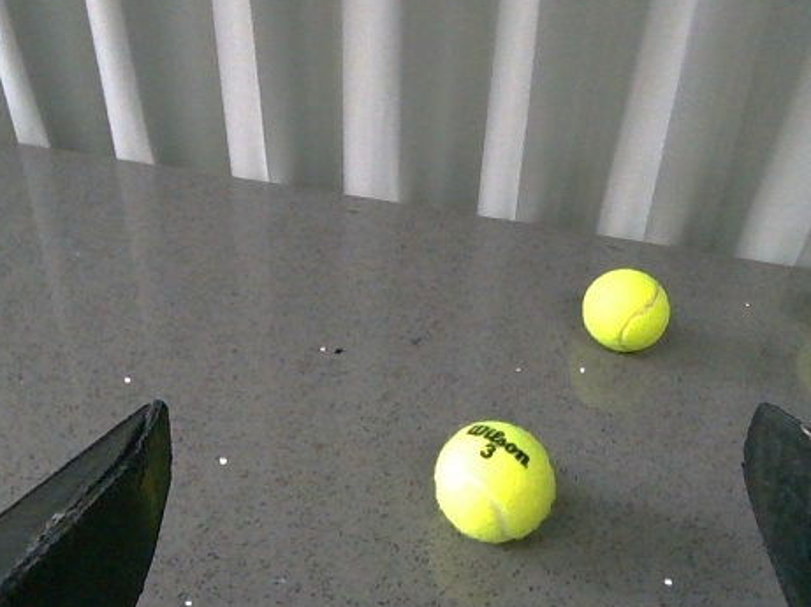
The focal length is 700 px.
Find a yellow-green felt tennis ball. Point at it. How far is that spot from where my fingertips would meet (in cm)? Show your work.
Where the fingertips would meet: at (449, 432), depth ≈ 10.2 cm
Yellow-green felt tennis ball: at (496, 486), depth ≈ 37.6 cm
Forward = object depth - fingertip depth = 37.6 - 10.2 = 27.4 cm
Right of the fingertips ≈ 4.9 cm
Down from the fingertips ≈ 8.7 cm
Straight-line distance = √(forward² + right² + down²) = √(27.4² + 4.9² + 8.7²) = 29.2 cm
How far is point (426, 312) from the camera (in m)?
0.602
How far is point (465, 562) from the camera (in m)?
0.389
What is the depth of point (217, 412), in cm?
48.3
